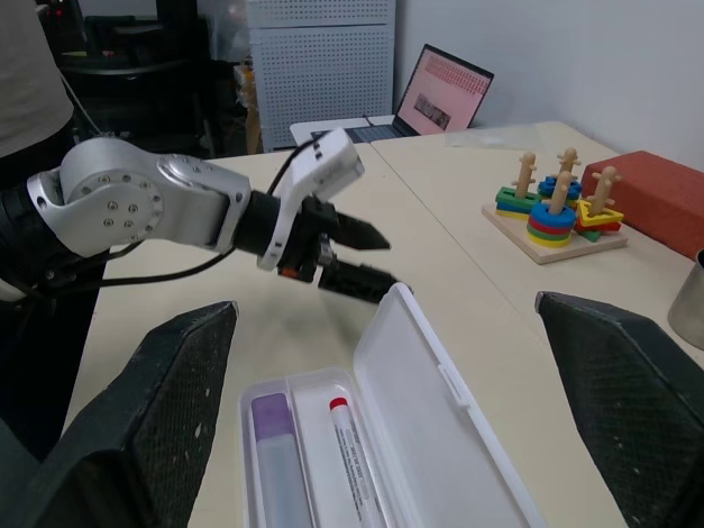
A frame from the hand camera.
(1) What distance separates point (x=305, y=422) from the camera? Spell it out.
Solution: three hundred forty millimetres
(2) What is the depth value of point (x=532, y=220)? Spell it out.
Solution: five hundred twenty-six millimetres
(3) Give me the direct distance from point (x=392, y=121) to point (x=579, y=245). Spell it out.
Solution: nine hundred forty-eight millimetres
(4) As seen in the photo, which lies farther from the camera: point (x=519, y=200) or point (x=381, y=281)?
Solution: point (x=519, y=200)
(5) how far apart point (x=381, y=281) and point (x=532, y=220)
Spell it out.
Solution: two hundred fifty-nine millimetres
(6) Distance of point (x=579, y=245) from the lens? Spell it out.
Solution: five hundred thirty-one millimetres
